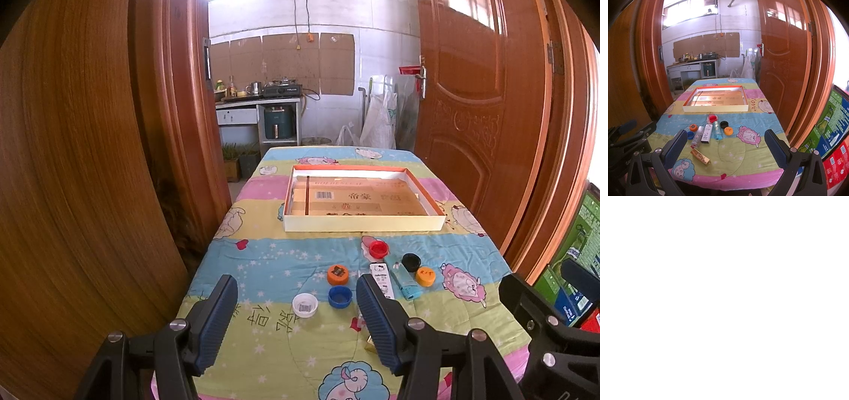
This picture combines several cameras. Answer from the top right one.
the white lighter at (x=706, y=133) camera distance	293 millimeters.
the shallow white box at (x=715, y=109) camera range	398 millimeters.
point-to-point distance the gold lighter at (x=700, y=157)–the cartoon-print cloth at (x=743, y=152)	121 millimeters.
